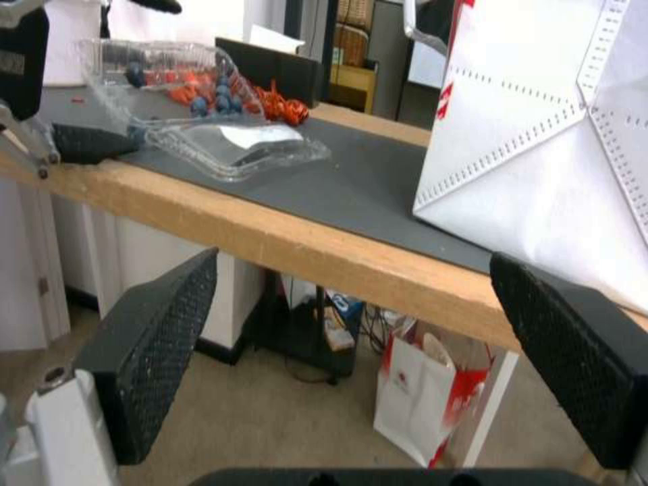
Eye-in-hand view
Q: What's the extra depth of the spot at pixel x=75, y=22 beyond the spot at pixel x=344, y=267? [inches]
A: 8.0 inches
Q: Estimate how far from the lens the spot at pixel x=156, y=364 is. [inches]
A: 3.2 inches
Q: Tell me the distance from the viewpoint to the spot at pixel x=21, y=376. [inches]
A: 41.4 inches
Q: Depth-wise, how much farther is the spot at pixel x=408, y=175 than the spot at pixel x=559, y=103? [inches]
A: 7.4 inches
Q: Can you tell how far the spot at pixel x=110, y=242 is from the camera? [inches]
A: 45.2 inches
Q: Kindly provide the distance between the spot at pixel x=75, y=22 and the spot at pixel x=408, y=175. [inches]
A: 18.7 inches
